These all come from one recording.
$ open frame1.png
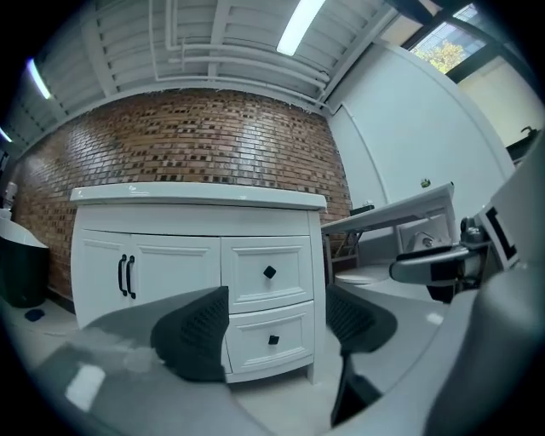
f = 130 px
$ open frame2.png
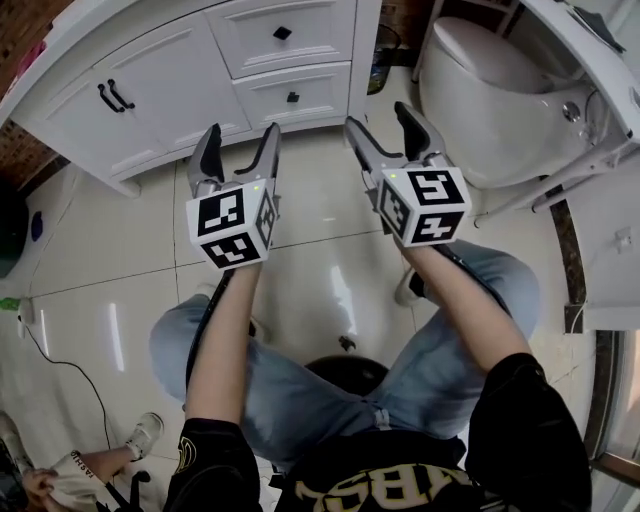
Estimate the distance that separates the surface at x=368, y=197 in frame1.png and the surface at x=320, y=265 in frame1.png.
Best guess: 40.8 inches.

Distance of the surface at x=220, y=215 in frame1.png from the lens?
It's 14.2 inches away.

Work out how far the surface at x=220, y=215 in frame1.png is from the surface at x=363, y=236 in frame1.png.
It comes to 47.4 inches.

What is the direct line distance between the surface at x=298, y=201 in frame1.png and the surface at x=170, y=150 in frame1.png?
Somewhere around 44.4 inches.

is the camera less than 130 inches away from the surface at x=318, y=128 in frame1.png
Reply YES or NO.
YES

